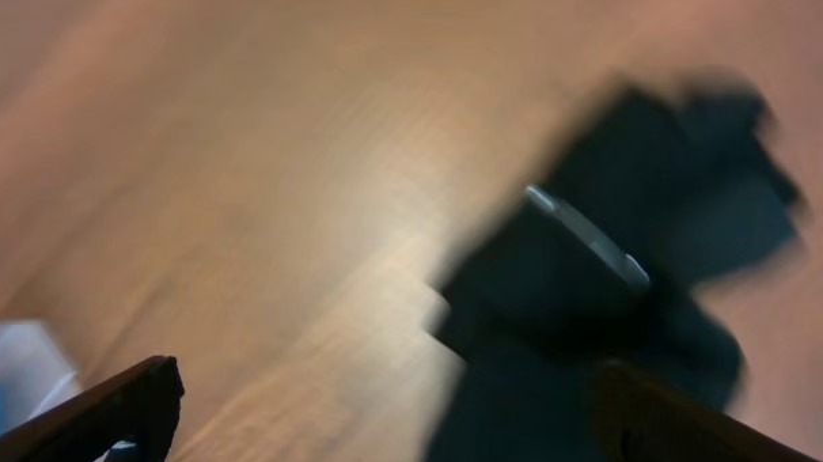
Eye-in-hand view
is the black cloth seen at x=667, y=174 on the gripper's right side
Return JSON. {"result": true}
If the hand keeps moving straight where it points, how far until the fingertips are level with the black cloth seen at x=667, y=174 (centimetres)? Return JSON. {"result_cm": 21.6}
